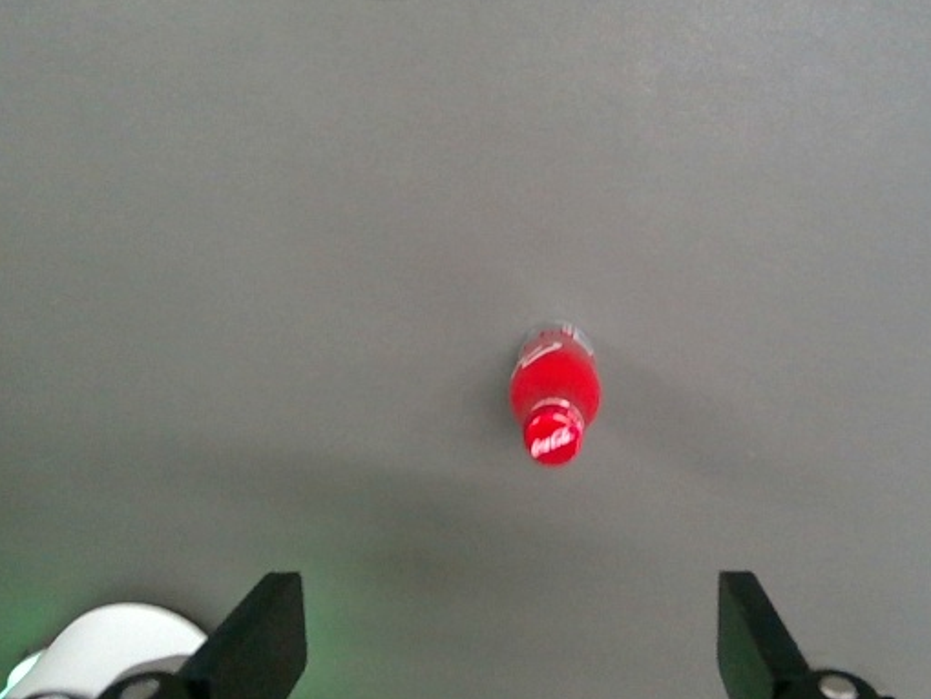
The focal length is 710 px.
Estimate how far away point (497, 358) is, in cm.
51.0
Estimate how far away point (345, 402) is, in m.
0.516
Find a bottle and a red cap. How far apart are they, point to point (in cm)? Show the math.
Bottle: at (557, 393), depth ≈ 35.9 cm
Red cap: at (552, 429), depth ≈ 33.3 cm
Gap across the image ≈ 1.6 cm
Depth gap = 35.9 - 33.3 = 2.6 cm
Total distance = sqrt(gap across the image^2 + depth gap^2) = sqrt(1.6^2 + 2.6^2) = 3.1 cm
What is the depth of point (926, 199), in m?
0.490
